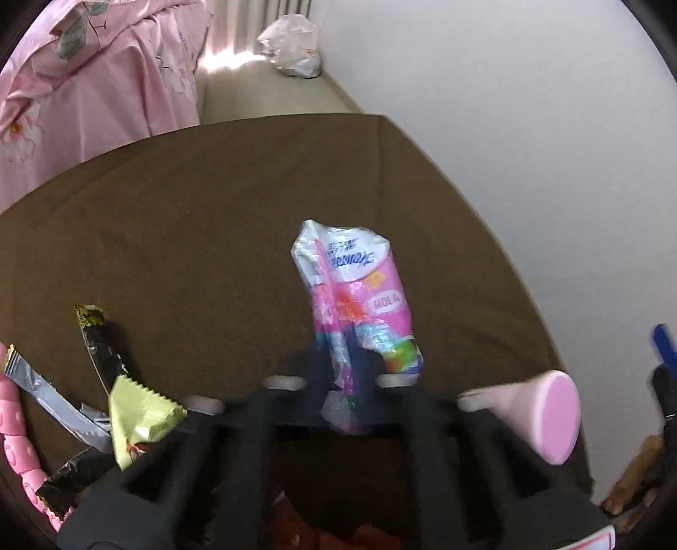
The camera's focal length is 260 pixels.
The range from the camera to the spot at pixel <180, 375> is 4.0 inches.
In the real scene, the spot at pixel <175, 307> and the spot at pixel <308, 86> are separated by 59.9 inches, point to point.
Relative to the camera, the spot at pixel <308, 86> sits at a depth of 47.6 inches.
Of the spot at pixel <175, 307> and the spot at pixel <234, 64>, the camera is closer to the spot at pixel <175, 307>.
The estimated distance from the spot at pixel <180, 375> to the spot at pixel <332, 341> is 3.1 inches.
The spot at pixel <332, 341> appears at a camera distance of 4.2 inches.
